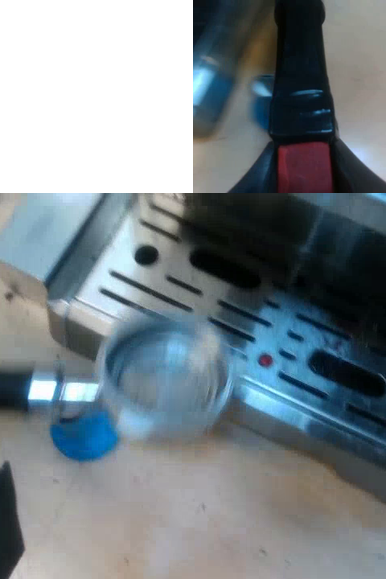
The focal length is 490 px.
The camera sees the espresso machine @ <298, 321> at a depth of 13.9 in.
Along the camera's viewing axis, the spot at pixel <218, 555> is 13.8 in out.
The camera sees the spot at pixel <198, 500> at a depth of 14.3 in.
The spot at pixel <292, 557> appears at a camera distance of 13.8 in.
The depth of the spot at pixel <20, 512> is 14.0 in.
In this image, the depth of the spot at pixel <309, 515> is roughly 14.3 in.
